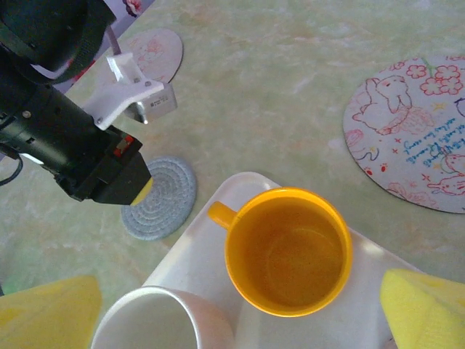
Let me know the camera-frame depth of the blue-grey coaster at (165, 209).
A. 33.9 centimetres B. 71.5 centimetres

A.

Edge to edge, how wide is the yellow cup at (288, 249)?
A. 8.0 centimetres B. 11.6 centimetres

A.

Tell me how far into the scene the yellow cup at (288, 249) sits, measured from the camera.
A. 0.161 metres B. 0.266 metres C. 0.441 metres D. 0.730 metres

B.

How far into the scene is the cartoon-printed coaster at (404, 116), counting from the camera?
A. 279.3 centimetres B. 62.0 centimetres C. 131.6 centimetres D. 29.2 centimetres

D.

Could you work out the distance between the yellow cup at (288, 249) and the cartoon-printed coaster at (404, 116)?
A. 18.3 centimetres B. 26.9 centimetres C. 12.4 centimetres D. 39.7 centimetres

A.

